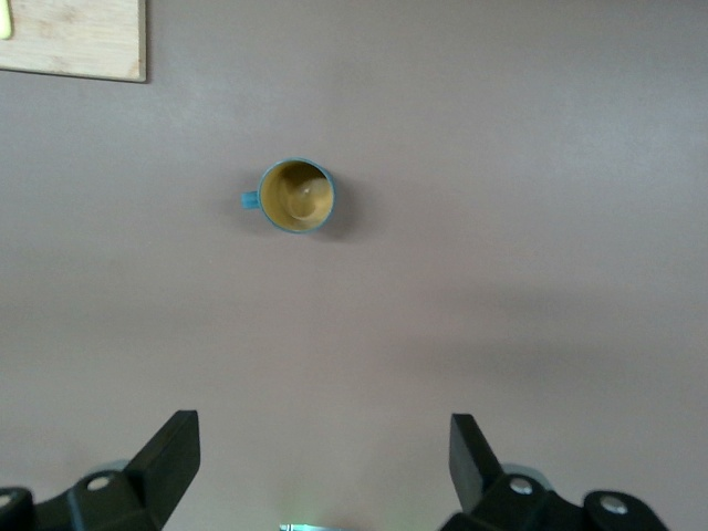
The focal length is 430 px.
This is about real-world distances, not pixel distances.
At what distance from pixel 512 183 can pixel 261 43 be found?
35.9 centimetres

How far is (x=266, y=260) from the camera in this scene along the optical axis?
577 millimetres

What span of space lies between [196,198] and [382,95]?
273mm

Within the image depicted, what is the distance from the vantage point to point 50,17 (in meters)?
0.507

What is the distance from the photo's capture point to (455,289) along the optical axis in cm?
58.1

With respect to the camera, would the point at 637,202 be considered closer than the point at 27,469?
Yes

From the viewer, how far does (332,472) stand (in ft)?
2.113

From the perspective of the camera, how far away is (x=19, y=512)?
98 mm

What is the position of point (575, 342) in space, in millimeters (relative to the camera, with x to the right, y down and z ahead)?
(306, 105, 594)

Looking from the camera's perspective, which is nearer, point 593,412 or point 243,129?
point 243,129

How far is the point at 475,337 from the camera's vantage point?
1.954ft

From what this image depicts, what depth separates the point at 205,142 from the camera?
545 mm

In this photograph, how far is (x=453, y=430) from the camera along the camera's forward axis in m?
0.141

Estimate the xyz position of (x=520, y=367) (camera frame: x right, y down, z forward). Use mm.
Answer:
(232, 142, 604)

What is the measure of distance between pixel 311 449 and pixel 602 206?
53.0 centimetres

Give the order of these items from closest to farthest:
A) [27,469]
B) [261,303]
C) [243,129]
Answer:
[243,129], [261,303], [27,469]

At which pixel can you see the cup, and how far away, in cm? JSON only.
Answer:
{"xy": [297, 197], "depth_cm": 55.6}

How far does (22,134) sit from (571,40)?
69.8 cm
